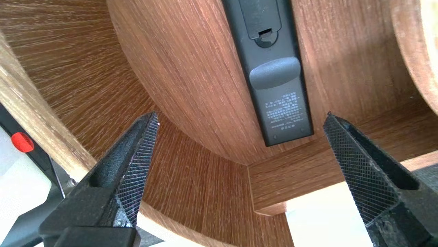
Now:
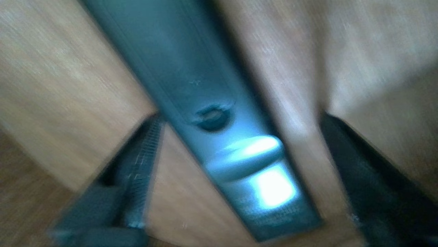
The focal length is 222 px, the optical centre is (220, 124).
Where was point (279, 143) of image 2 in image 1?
[298, 66]
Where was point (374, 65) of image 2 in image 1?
[364, 26]
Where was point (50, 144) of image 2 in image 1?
[145, 47]
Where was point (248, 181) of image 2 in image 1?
[273, 90]
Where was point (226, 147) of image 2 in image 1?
[266, 62]
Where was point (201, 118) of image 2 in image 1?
[259, 37]
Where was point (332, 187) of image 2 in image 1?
[323, 114]
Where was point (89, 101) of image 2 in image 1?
[186, 17]
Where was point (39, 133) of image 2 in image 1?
[141, 36]
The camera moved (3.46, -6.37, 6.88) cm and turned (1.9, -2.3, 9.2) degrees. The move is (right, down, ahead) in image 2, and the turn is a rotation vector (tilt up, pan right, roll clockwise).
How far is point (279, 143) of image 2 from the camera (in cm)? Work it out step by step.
In image 1: (298, 66)
Lens distortion: small
Corrected for the turn = (298, 66) rotated by (-1.9, 2.3, -9.2) degrees = (298, 61)
Parallax in y = 61 - 143 = -82 px
Pixels from centre = 61 - 124 = -63 px
Depth = (focal length · move down - pixels from centre · move ahead) / parallax = (222 · (-6.37) - (-63) · 6.88) / (-82) = (-1414.14 - (-433.44)) / (-82) = -980.7 / (-82) = 12.0 cm
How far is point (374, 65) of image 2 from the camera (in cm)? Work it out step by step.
In image 1: (364, 26)
Lens distortion: small
Corrected for the turn = (364, 26) rotated by (-1.9, 2.3, -9.2) degrees = (357, 10)
Parallax in y = 10 - 65 = -55 px
Pixels from centre = 10 - 124 = -114 px
Depth = (focal length · move down - pixels from centre · move ahead) / parallax = (222 · (-6.37) - (-114) · 6.88) / (-55) = (-1414.14 - (-784.32)) / (-55) = -629.82 / (-55) = 11.5 cm
